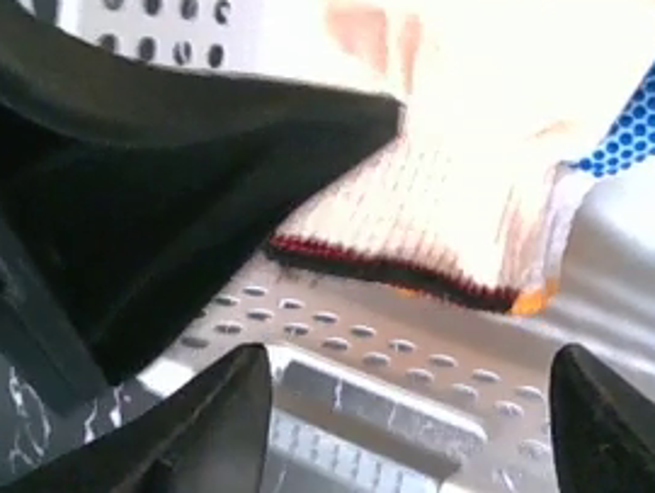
Operator: camera to pixel <513, 486> distance pls
Robot: 22.8 cm
Operator: Work out how far pixel <122, 193> is from the camera's viewpoint.
Robot: 15.4 cm
Operator: what is distance of pixel <413, 129> to the camera
Robot: 25.9 cm
